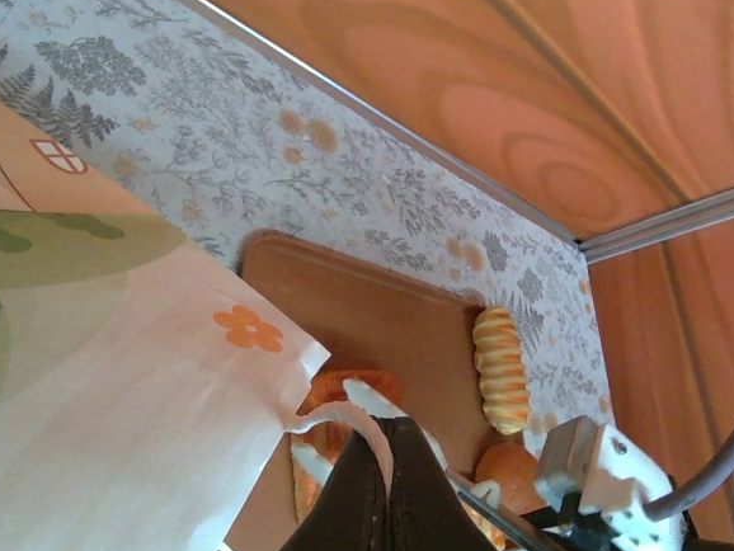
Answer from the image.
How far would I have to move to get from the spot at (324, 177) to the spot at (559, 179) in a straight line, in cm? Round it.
45 cm
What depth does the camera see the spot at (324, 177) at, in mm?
513 mm
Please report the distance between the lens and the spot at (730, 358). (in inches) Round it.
29 in
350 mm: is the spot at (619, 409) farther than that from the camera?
Yes
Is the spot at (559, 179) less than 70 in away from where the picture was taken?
Yes
